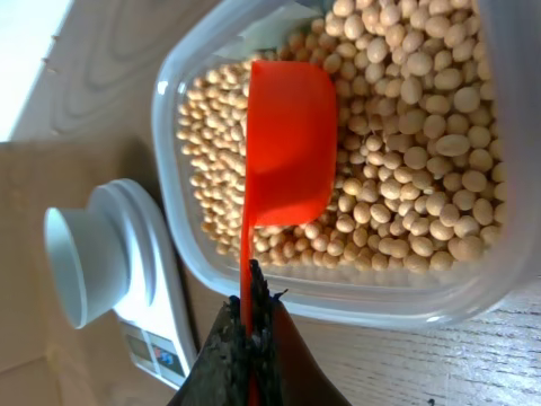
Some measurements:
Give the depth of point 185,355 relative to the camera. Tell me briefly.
Point 185,355 sits 0.330 m from the camera.

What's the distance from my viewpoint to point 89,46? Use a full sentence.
From where the picture was taken, point 89,46 is about 0.415 m away.

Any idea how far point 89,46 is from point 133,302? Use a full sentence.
The actual distance between point 89,46 and point 133,302 is close to 0.302 m.

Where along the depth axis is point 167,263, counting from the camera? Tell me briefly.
By my estimate, point 167,263 is 0.328 m from the camera.

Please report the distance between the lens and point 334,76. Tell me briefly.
By my estimate, point 334,76 is 0.135 m from the camera.

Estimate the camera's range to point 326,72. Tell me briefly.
Point 326,72 appears at a camera distance of 0.133 m.

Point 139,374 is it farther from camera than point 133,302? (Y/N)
Y

